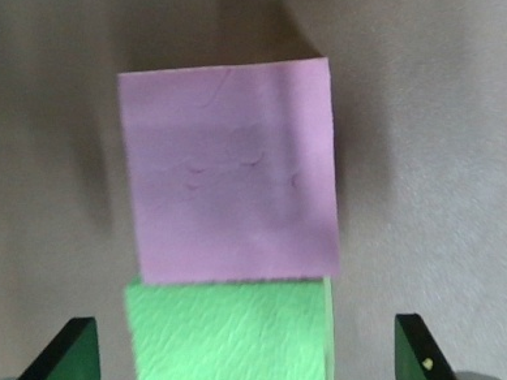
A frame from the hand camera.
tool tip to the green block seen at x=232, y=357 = 2 cm
